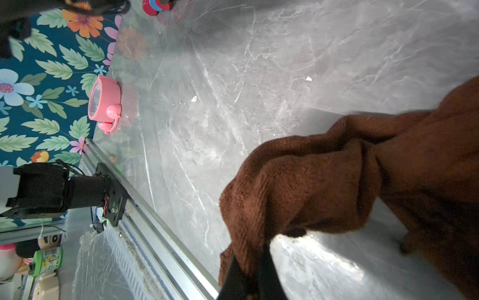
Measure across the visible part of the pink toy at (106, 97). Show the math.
True size: about 13.2 cm
Endpoints: (100, 128), (110, 78)
Size in the image = sqrt((110 - 100)^2 + (128 - 78)^2) = 51 px
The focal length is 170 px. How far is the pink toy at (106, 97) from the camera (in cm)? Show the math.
Depth = focal length * true size / size in the image = 170 * 13.2 / 51 = 44.0 cm
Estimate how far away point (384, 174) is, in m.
0.108
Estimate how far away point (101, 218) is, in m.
0.408
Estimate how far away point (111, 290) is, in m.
0.337
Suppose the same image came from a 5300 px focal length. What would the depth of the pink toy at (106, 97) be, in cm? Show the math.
Depth = focal length * true size / size in the image = 5300 * 13.2 / 51 = 1371.8 cm
